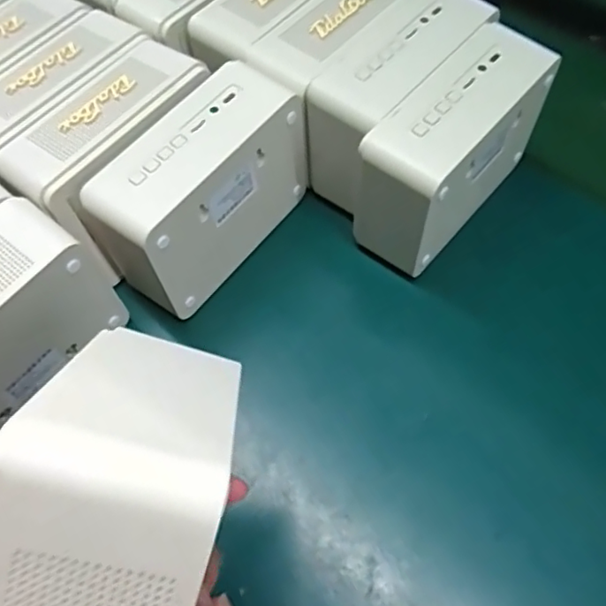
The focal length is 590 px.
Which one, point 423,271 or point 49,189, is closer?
point 49,189

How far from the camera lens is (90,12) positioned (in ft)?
1.336

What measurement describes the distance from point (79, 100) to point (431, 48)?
0.221 metres

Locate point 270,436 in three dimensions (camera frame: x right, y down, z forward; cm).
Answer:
(-2.0, 8.2, 35.8)

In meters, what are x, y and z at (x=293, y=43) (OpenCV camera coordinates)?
(-0.006, -0.167, 0.379)

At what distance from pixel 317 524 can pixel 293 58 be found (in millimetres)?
284

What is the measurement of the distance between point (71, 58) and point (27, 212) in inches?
4.73

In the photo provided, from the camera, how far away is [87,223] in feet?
1.200

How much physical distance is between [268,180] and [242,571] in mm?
239

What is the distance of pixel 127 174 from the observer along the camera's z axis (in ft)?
1.086

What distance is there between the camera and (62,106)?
36.2cm

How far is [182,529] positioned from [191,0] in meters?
0.382

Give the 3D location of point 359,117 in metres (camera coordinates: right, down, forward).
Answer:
(0.034, -0.111, 0.349)

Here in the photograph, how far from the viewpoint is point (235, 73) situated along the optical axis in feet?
1.205

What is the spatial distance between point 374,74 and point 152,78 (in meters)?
0.139

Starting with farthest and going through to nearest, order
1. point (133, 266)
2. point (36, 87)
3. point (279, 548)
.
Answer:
point (133, 266) → point (36, 87) → point (279, 548)

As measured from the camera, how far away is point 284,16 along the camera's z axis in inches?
15.45

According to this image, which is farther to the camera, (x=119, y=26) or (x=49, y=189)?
(x=119, y=26)

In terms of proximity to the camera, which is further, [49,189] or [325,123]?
[325,123]

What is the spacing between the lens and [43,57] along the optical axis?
382 mm

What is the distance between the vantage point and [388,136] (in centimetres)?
33.5

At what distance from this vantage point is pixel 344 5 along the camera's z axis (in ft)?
1.277

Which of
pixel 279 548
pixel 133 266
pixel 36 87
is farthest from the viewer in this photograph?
pixel 133 266
